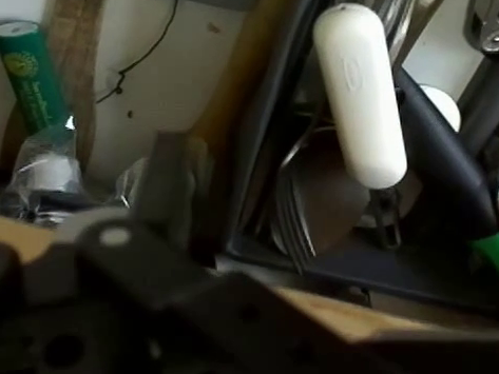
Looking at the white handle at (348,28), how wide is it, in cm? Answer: 2.8cm or so.
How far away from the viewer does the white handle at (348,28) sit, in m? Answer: Roughly 0.313m from the viewpoint.
